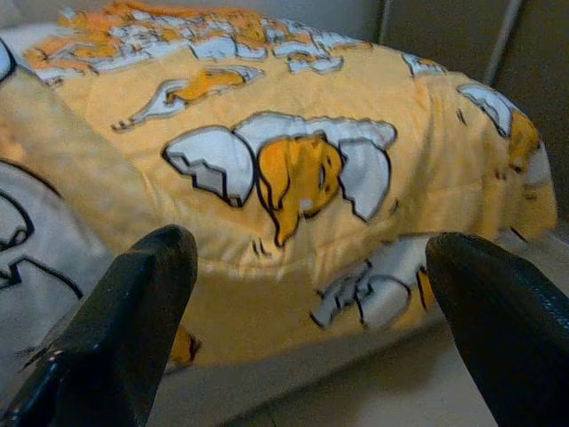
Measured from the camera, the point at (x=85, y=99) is 534 millimeters away.
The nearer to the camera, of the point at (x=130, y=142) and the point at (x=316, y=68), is the point at (x=130, y=142).
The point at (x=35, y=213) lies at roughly 355 millimeters from the camera.
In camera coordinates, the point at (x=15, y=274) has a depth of 351 millimeters.
